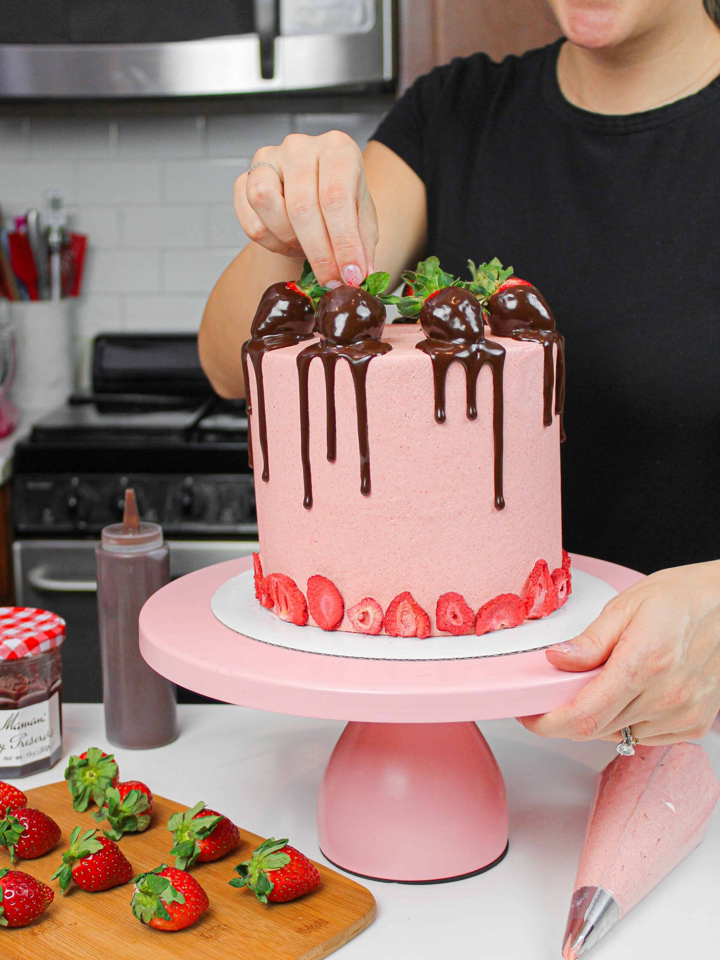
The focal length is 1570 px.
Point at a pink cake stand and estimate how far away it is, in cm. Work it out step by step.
Location: (390, 734)
Opposite edges: (140, 622), (505, 795)
Apparent span = √((505 − 140)² + (795 − 622)²) = 404 px
True span ≈ 22.4 cm
Distance from the camera = focal length × true span ÷ apparent span = 1570 × 22.4 ÷ 404 = 87.0 cm
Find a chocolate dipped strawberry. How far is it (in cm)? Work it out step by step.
Location: (518, 311)
Opposite edges: (488, 310), (551, 311)
Apparent span = √((551 − 488)² + (311 − 310)²) = 63 px
True span ≈ 3.6 cm
Distance from the camera = focal length × true span ÷ apparent span = 1570 × 3.6 ÷ 63 = 89.7 cm
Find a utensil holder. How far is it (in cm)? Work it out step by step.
Location: (42, 352)
Opposite edges: (40, 410), (45, 300)
Apparent span = √((45 − 40)² + (410 − 300)²) = 110 px
True span ≈ 13.6 cm
Distance from the camera = focal length × true span ÷ apparent span = 1570 × 13.6 ÷ 110 = 194.1 cm
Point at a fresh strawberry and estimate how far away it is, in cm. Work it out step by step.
Location: (277, 873)
Opposite edges: (235, 871), (319, 875)
Apparent span = √((319 − 235)² + (875 − 871)²) = 84 px
True span ≈ 4.4 cm
Distance from the camera = focal length × true span ÷ apparent span = 1570 × 4.4 ÷ 84 = 82.2 cm
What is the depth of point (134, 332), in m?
2.061
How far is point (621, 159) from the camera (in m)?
1.156
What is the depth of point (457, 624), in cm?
88.0
